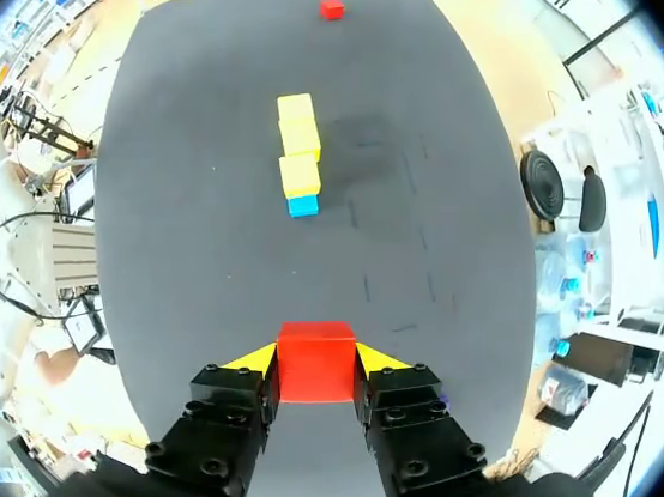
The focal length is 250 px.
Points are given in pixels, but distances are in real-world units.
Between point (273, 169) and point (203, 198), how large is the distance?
95 millimetres

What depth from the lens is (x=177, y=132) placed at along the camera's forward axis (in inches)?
10.94

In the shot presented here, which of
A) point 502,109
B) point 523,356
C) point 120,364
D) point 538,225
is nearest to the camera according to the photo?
point 120,364

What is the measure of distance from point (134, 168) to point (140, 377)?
0.310 meters

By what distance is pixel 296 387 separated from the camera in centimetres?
9.5

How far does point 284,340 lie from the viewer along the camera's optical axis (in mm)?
95

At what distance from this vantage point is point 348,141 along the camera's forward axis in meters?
0.296

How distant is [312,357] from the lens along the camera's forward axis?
0.095 meters

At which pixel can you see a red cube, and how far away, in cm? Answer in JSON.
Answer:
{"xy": [315, 362], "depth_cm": 9.5}

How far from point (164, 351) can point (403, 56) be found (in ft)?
1.843

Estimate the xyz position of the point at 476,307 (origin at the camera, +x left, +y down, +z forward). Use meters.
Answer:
(-0.200, 0.080, 0.303)

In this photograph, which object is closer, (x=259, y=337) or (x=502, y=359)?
(x=259, y=337)

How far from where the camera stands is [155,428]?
0.838 feet

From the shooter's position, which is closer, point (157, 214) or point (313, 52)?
point (157, 214)

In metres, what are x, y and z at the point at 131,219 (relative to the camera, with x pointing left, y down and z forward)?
(0.276, -0.042, 0.268)

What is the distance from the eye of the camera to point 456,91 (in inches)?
12.29

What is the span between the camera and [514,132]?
45.04 inches

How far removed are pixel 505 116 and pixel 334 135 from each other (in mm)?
1529
